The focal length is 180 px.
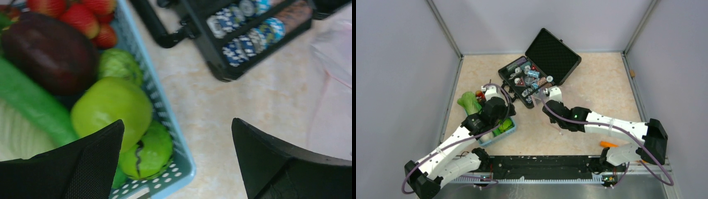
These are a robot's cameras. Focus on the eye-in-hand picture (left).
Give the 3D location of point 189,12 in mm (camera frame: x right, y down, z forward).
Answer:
(16, -130, 266)

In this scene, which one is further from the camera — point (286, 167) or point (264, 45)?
point (264, 45)

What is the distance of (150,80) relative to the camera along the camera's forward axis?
23.1 centimetres

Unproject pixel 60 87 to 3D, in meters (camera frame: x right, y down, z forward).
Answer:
(-0.114, -0.012, 0.171)

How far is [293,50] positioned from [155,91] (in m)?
0.32

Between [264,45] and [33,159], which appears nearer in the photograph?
[33,159]

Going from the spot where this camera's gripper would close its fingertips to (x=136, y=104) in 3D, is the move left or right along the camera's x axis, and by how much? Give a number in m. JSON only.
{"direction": "left", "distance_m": 0.042}

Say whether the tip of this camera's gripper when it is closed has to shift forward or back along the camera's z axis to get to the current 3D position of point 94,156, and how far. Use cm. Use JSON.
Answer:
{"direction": "back", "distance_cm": 5.2}

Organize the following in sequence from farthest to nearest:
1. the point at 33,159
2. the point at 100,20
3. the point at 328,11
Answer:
the point at 328,11 > the point at 100,20 > the point at 33,159

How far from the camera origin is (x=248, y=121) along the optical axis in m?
0.34

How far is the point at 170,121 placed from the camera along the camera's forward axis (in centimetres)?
22.7

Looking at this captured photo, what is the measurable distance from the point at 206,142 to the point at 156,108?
0.12 m

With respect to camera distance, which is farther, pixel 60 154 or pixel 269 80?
pixel 269 80

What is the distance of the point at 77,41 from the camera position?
0.571 ft

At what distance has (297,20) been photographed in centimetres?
29.9

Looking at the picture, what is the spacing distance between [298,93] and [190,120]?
24.4cm

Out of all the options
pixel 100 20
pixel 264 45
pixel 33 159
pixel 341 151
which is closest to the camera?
pixel 33 159

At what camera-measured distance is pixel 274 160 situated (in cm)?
8.3

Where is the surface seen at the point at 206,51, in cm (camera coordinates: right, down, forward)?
(4.5, -7.8, 29.4)

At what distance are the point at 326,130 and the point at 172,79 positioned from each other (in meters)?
0.35

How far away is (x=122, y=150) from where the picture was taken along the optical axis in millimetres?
179

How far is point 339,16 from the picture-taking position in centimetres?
41.2

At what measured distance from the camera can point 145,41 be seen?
301 mm

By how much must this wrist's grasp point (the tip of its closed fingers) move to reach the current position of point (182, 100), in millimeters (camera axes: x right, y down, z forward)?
(7, -17, 163)

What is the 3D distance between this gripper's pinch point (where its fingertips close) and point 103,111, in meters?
0.07

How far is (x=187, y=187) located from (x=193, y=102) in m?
0.15

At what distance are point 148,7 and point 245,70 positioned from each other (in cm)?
18.3
